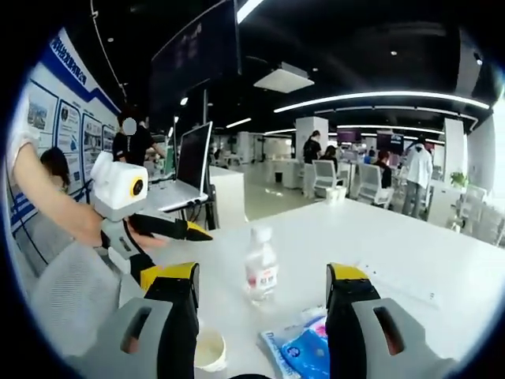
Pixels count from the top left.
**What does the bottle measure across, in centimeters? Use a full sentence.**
To fit around the bottle, the fingers should spread 5.5cm.

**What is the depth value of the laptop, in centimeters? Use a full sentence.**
The laptop sits 56.8cm from the camera.

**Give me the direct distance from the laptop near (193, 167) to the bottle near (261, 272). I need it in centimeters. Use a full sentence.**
The laptop and the bottle sit about 46.0cm from each other.

